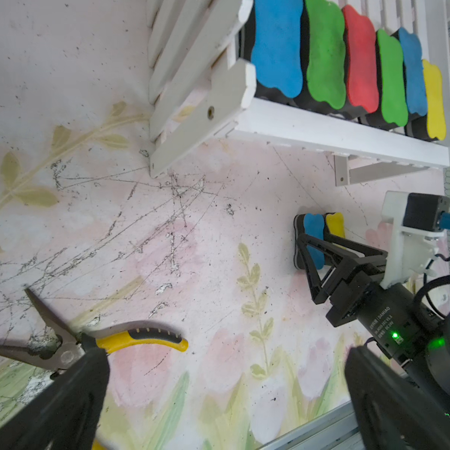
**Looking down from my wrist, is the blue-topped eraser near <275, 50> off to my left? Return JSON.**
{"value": false}

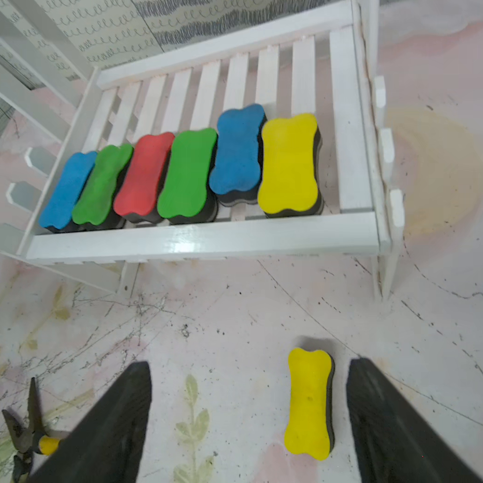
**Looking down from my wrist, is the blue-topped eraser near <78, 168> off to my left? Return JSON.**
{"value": true}

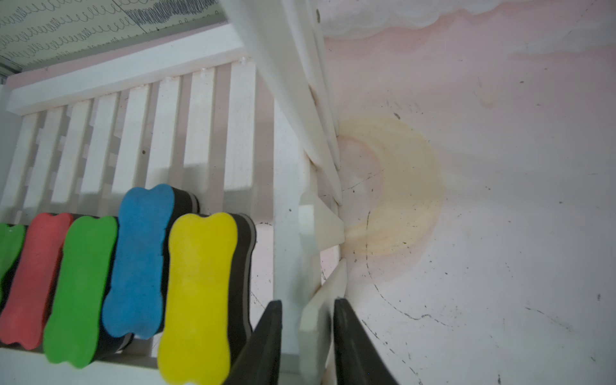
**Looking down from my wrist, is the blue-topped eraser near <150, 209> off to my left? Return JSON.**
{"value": true}

